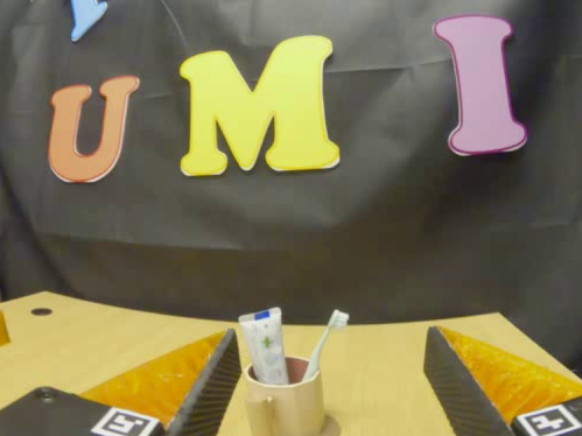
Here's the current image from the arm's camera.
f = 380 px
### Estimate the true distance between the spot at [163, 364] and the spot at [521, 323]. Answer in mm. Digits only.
694

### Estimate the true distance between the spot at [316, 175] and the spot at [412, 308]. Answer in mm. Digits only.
344

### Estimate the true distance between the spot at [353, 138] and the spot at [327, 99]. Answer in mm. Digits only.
107

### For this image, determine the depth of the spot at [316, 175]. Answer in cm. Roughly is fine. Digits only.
70

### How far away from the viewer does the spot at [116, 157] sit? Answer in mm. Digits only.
826

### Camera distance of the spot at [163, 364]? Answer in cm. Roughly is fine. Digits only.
12

